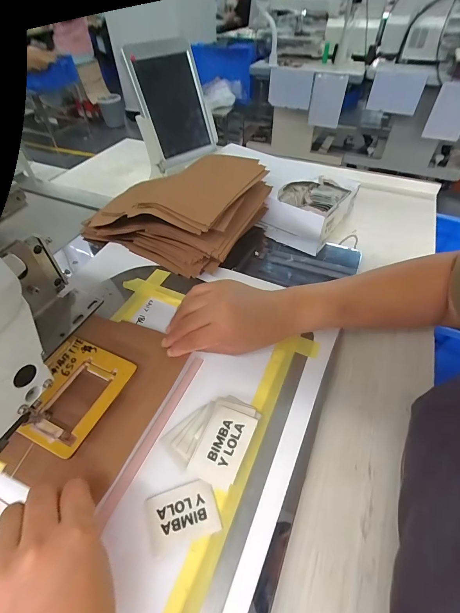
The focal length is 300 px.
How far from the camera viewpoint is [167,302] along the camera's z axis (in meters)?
0.420

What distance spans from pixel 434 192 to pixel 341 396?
0.535 metres

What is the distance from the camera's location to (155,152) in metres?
0.615

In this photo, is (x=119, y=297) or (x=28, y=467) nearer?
(x=28, y=467)

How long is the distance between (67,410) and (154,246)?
0.806ft

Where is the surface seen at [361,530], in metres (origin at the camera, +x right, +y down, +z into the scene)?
(0.115, 0.196, 0.265)

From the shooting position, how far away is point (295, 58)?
2244 mm

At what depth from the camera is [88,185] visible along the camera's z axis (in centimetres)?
68.5

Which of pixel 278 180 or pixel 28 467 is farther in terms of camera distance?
pixel 278 180

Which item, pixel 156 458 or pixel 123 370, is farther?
pixel 123 370

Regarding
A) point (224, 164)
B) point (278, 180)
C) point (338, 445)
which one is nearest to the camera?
point (338, 445)

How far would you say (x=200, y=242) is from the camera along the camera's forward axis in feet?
1.374

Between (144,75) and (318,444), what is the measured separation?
0.659 metres

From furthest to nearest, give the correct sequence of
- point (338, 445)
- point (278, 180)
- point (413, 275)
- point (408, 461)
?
point (278, 180) → point (413, 275) → point (338, 445) → point (408, 461)

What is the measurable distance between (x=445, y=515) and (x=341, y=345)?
234 millimetres

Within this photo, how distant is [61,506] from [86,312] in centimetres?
21.4

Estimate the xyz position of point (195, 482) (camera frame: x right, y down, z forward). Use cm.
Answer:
(-3.1, 15.7, 27.1)

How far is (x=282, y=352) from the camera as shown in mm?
363

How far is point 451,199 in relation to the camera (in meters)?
2.252

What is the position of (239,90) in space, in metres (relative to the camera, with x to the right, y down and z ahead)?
(0.077, -1.674, 2.340)

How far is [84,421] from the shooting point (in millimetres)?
291

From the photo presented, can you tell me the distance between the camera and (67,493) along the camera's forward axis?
0.706 feet

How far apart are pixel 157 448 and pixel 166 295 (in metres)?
0.204
